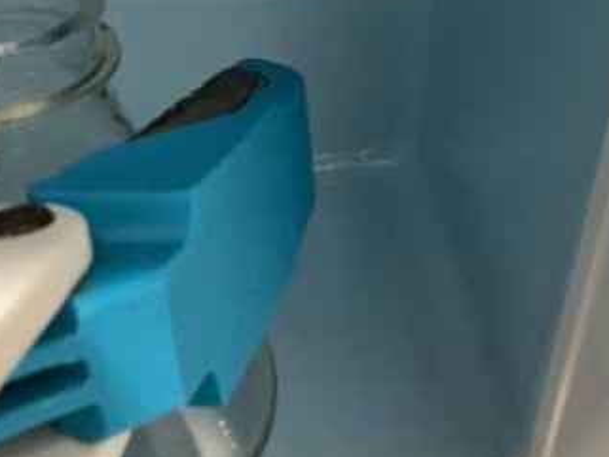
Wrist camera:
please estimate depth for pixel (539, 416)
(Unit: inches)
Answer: about 7.3 inches
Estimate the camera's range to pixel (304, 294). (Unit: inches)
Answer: about 9.4 inches
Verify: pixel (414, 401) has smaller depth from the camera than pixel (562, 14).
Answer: no
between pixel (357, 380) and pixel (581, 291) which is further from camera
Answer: pixel (357, 380)
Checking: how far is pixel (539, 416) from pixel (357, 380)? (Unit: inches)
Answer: about 2.0 inches
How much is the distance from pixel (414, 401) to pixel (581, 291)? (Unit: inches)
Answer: about 2.7 inches
